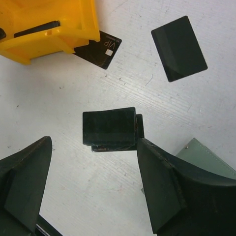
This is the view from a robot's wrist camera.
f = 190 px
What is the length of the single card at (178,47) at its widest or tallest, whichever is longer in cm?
8.4 cm
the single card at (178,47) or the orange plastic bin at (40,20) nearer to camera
the single card
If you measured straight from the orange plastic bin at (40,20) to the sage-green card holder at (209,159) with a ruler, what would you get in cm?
35.9 cm
